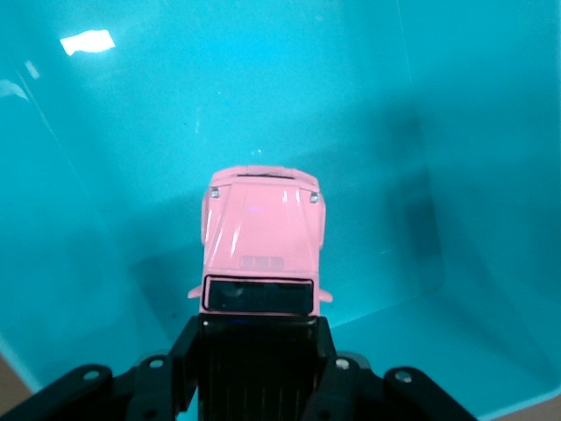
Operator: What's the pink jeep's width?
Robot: Approx. 4.6cm
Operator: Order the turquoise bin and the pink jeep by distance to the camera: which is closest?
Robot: The pink jeep
